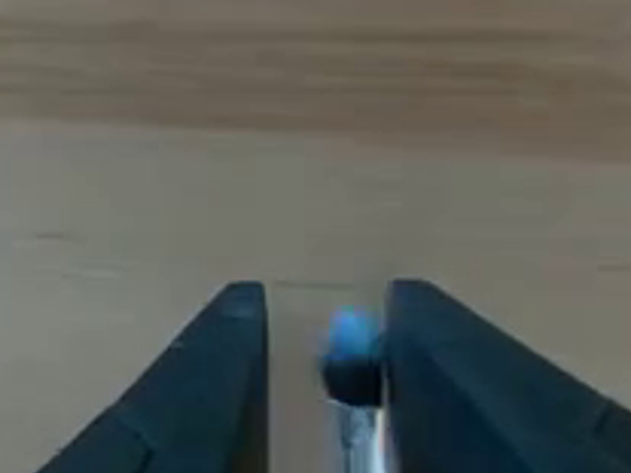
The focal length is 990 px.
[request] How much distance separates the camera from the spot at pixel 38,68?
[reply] 10.7 cm
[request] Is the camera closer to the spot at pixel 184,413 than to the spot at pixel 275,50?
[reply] yes
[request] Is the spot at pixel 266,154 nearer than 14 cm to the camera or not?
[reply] yes
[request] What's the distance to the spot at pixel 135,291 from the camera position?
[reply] 11.5 cm
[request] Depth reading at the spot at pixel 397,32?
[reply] 10.3 cm
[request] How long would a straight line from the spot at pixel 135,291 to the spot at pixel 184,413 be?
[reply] 4.3 cm
